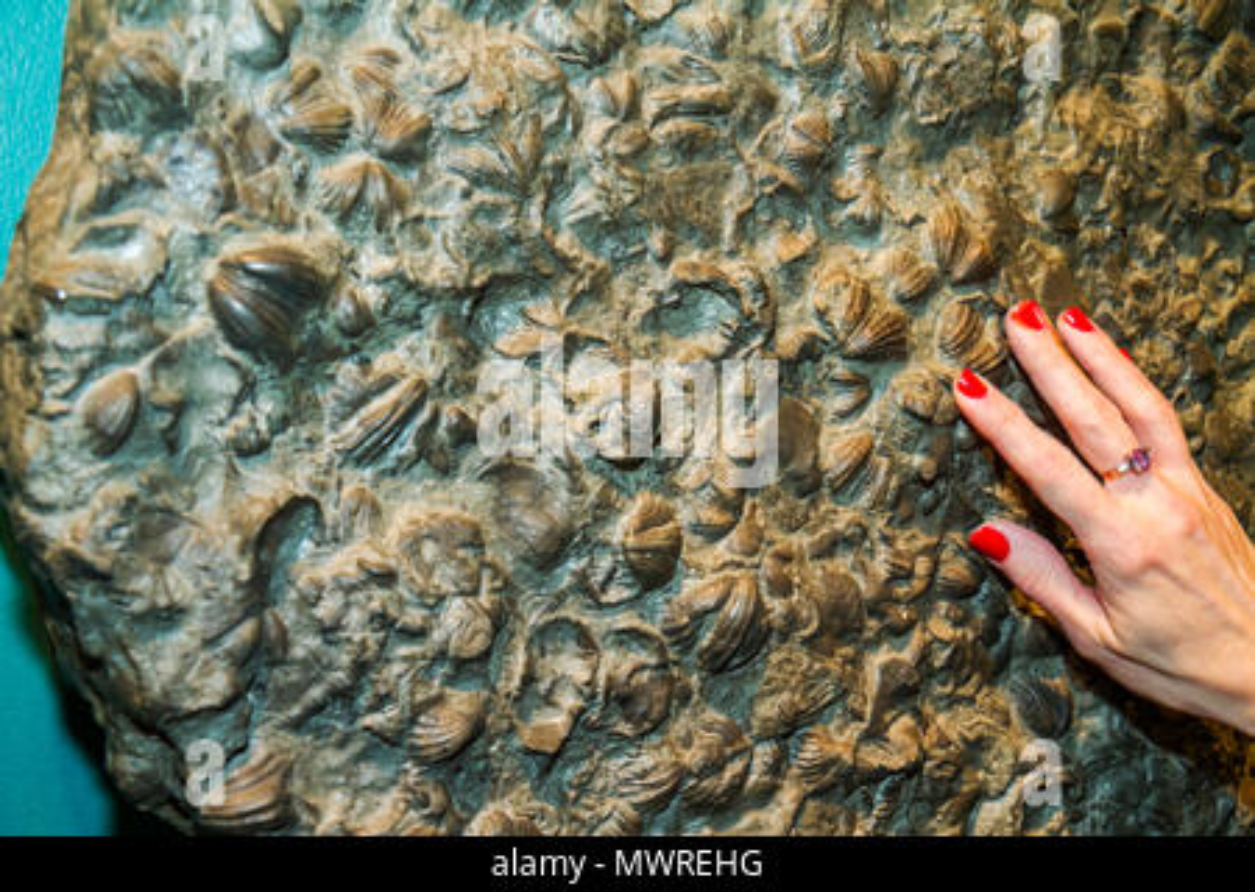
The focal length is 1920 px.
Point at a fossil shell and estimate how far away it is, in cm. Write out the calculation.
Position in the image: (556, 684)
Endpoints: (539, 751), (573, 620)
Size in the image = sqrt((573 - 539)^2 + (751 - 620)^2) = 135 px
Actual size ≈ 4.8 cm
Depth = focal length * actual size / size in the image = 1920 * 4.8 / 135 = 68.3 cm
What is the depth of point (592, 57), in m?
0.690
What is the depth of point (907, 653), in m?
0.731
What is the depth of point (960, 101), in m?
0.751
